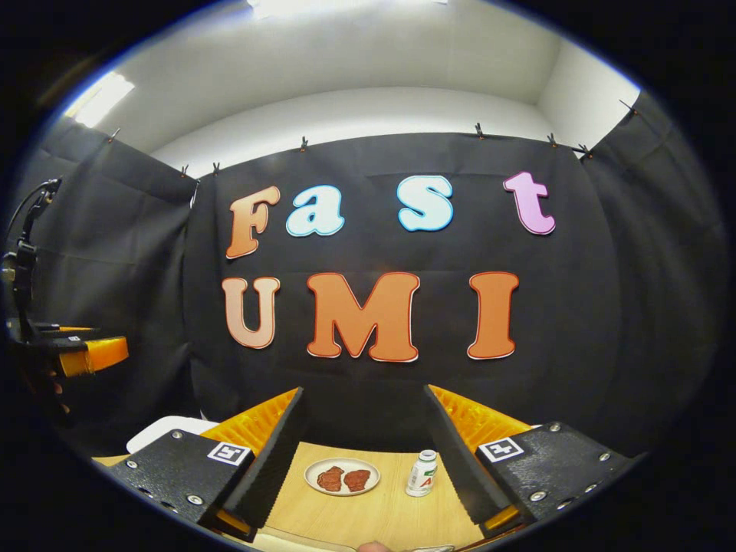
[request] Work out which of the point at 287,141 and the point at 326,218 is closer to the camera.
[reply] The point at 326,218.
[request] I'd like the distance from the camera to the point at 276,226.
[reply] Approximately 82.8 centimetres.
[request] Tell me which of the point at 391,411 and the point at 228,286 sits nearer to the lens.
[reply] The point at 391,411.
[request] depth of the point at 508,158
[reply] Approximately 69.6 centimetres.
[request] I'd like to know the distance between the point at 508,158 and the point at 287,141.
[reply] Approximately 103.8 centimetres.
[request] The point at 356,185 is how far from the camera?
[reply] Approximately 78.5 centimetres.
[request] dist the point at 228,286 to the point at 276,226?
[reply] Approximately 32.1 centimetres.
